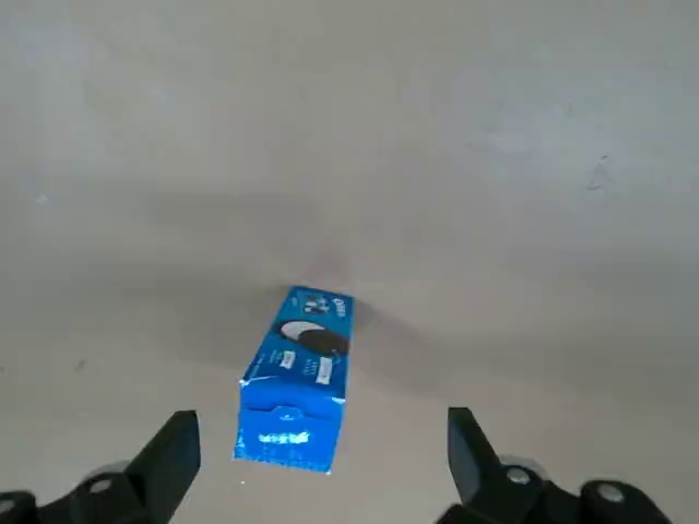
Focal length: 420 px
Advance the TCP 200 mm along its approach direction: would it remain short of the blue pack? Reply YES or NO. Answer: NO
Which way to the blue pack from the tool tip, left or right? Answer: left
